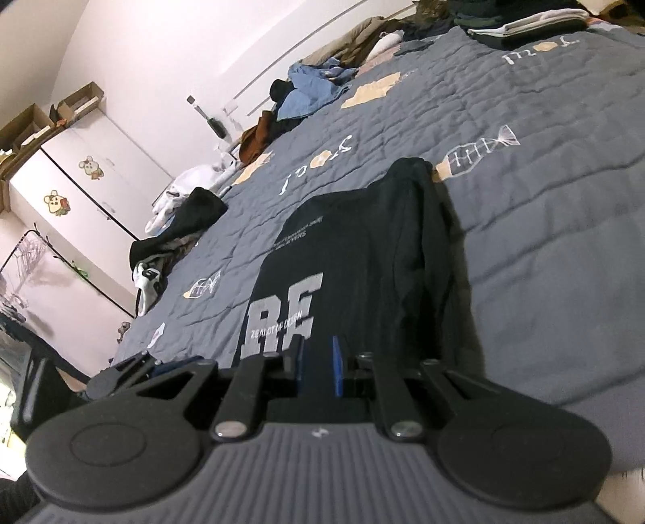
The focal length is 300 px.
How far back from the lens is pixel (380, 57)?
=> 1103 mm
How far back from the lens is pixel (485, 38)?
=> 492 mm
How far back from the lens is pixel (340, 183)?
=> 498 mm
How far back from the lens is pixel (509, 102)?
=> 307 mm
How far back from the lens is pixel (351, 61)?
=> 1213 mm
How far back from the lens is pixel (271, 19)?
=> 1353 mm
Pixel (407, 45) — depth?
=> 914 mm
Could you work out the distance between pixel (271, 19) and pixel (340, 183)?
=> 1676 mm
